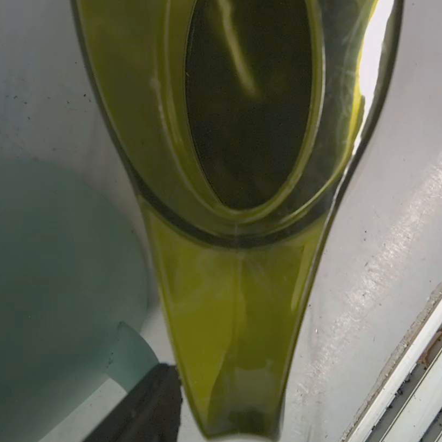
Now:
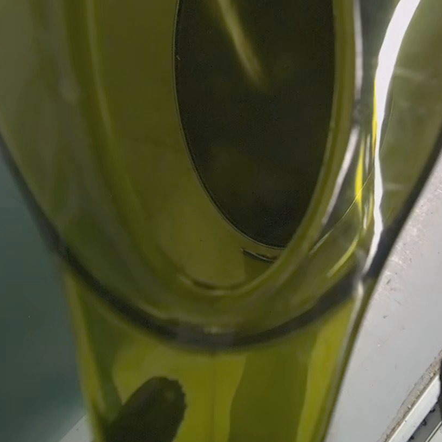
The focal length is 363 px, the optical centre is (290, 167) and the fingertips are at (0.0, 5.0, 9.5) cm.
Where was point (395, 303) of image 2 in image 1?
[373, 282]
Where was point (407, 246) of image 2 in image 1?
[381, 235]
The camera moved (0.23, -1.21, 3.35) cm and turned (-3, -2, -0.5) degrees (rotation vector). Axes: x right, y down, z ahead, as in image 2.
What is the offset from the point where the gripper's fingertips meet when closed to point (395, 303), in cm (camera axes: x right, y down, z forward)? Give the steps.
Match in image 1: (373, 282)
Lens distortion: small
Without the rotation = (373, 282) rotated by (3, 2, 0.5) degrees = (384, 263)
Shift in y = 263 − 303 = -40 px
Pixels from centre = 263 − 167 = 96 px
Depth = (focal length × move down − pixels from centre × move ahead) / shift = (363 × (-1.21) − 96 × 3.35) / (-40) = (-439.23 − 321.6) / (-40) = -760.83 / (-40) = 19.0 cm
Right of the camera ≈ 5.5 cm
Down from the camera ≈ 6.7 cm
Offset = (right, down, depth) − fingertips = (5.5, 6.7, 19.0) − (0.0, 5.0, 9.5) = (5.5, 1.7, 9.5) cm
Is that point where the fingertips would close? no
